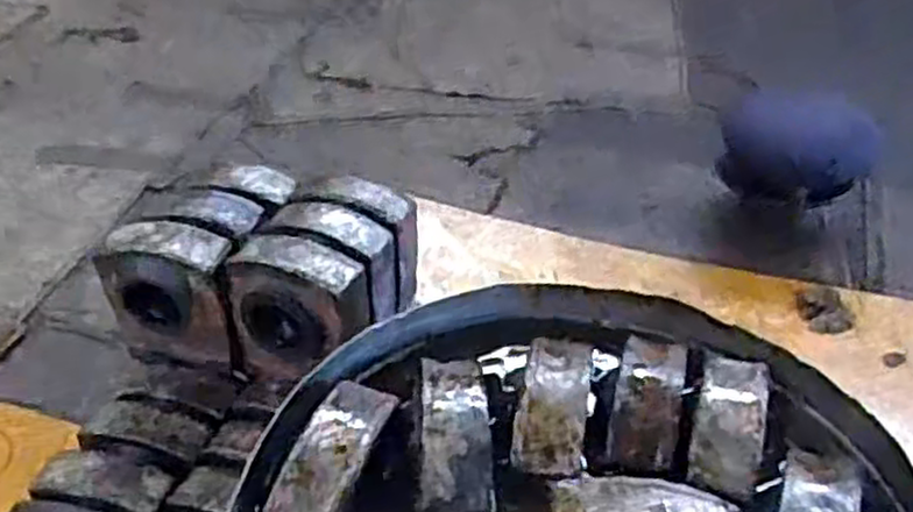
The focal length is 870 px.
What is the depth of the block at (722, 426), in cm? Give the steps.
Opposite edges: (739, 360), (720, 493)
Physical size ≈ 12.2 cm
Apparent size = √((739 - 720)² + (493 - 360)²) = 134 px
Depth = focal length · physical size / apparent size = 870 · 12.2 / 134 = 79.2 cm
